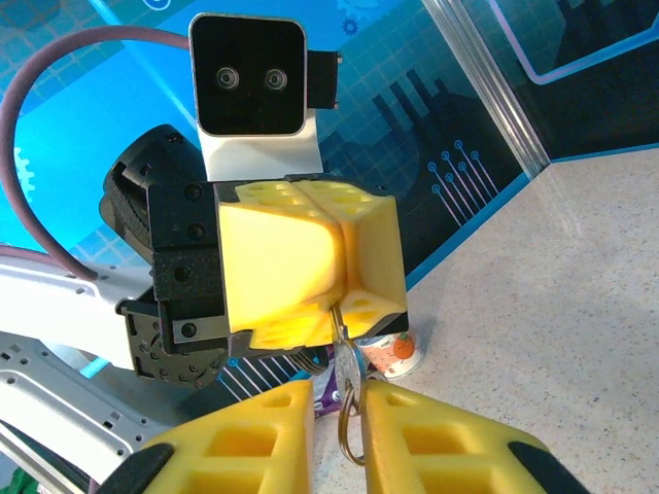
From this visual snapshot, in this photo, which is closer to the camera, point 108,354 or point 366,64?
point 108,354

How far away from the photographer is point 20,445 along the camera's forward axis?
59.3 cm

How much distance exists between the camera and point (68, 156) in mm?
612

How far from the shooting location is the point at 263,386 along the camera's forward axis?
2.421 feet

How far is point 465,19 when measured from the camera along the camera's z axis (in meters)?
0.75

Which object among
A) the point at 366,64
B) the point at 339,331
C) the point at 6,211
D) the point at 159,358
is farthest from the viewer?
the point at 366,64

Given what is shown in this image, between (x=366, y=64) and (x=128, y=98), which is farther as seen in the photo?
(x=366, y=64)

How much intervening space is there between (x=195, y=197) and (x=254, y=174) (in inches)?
1.19

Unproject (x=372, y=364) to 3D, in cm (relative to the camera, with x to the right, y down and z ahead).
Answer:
(5.6, 15.6, 55.1)

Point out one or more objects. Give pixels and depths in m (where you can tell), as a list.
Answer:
- key (337, 314): 0.096 m
- metal ring (355, 413)

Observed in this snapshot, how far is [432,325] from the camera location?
0.57 metres

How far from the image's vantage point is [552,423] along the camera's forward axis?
338 millimetres

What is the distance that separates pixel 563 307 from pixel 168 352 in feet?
1.40

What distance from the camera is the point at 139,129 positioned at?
0.63 metres

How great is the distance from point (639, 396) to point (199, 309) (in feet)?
1.12

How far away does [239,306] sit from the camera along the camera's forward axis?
10.2 centimetres

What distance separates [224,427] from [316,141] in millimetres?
130

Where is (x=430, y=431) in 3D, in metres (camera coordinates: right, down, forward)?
(0.018, 0.033, 0.072)
